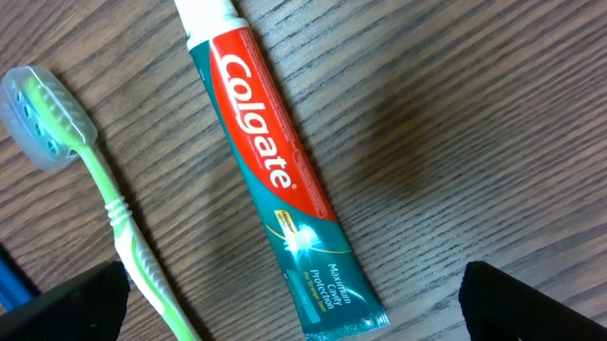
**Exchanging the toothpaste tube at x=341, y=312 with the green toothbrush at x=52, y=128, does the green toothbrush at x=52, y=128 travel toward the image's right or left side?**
Right

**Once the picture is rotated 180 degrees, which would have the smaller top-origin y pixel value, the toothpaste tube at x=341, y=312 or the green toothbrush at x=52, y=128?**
The toothpaste tube

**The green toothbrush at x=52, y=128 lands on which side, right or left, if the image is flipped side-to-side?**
Right

